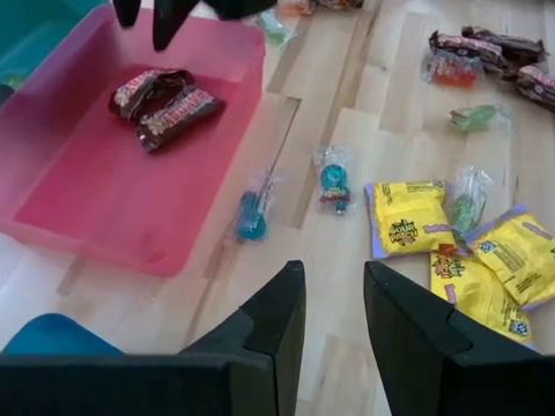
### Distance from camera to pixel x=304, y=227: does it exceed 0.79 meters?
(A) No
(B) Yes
A

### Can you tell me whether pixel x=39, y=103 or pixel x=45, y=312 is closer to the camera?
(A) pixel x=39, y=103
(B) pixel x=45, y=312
B

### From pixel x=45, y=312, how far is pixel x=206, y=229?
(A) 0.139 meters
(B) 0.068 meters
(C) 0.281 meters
A

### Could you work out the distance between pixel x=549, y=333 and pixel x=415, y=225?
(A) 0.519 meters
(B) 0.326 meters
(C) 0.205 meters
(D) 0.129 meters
D

